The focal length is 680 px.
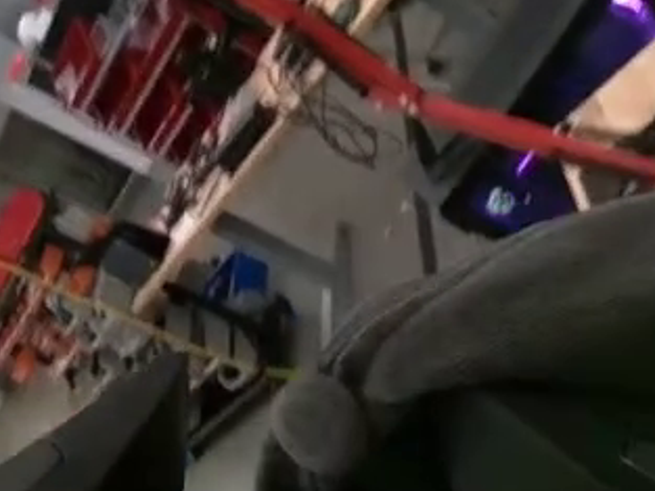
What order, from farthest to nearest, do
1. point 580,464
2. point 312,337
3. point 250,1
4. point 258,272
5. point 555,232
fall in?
1. point 258,272
2. point 312,337
3. point 250,1
4. point 555,232
5. point 580,464

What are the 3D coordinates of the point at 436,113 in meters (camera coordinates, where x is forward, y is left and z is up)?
(0.533, -0.081, 0.100)

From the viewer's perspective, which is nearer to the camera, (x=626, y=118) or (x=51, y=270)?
(x=626, y=118)

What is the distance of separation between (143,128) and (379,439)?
4812 millimetres

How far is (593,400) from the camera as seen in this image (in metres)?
0.095

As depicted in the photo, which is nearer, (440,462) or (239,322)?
(440,462)

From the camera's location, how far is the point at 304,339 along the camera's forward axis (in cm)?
298.6

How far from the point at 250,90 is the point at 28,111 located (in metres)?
2.886

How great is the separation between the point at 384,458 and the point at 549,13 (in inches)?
49.74

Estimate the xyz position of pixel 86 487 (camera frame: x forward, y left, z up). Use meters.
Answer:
(0.061, 0.023, -0.023)

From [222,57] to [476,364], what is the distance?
2.851 m

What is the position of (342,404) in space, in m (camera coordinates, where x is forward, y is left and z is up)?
(0.097, -0.002, -0.023)

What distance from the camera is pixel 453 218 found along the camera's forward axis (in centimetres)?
123.7

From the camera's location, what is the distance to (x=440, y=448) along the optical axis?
4.09 inches

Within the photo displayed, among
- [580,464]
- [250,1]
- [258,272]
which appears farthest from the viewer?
[258,272]

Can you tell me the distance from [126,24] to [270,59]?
2.547 meters

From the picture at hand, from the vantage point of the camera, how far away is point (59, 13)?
437.4 cm

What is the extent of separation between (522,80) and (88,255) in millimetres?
1921

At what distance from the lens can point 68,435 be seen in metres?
0.071

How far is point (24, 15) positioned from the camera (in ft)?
14.573

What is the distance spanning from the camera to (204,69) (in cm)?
280.2

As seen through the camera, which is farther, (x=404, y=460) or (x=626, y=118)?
(x=626, y=118)

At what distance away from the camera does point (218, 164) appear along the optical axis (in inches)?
90.02
